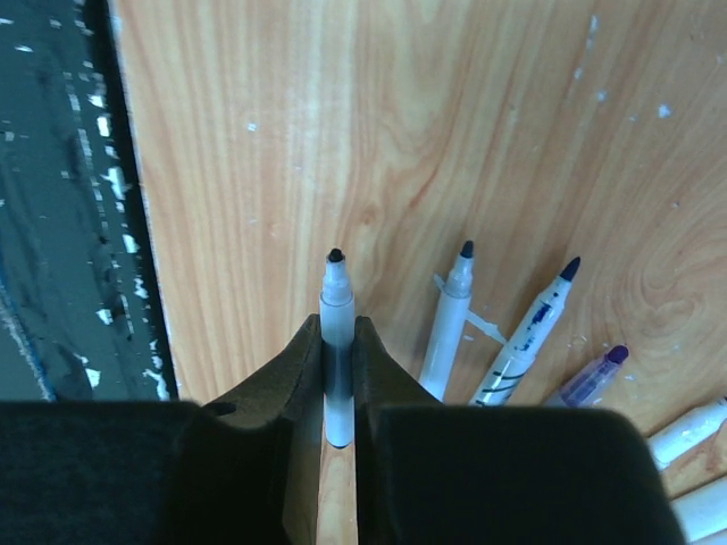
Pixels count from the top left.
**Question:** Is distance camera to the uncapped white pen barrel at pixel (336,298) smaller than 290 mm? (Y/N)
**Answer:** Y

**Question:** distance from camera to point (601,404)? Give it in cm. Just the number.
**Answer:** 15.0

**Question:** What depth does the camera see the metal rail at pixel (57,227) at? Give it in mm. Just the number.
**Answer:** 158

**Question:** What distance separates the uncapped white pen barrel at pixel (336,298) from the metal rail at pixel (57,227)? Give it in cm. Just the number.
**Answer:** 11.2

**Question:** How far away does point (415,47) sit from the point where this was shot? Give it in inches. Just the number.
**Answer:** 4.1

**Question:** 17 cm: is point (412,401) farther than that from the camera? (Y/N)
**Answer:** N

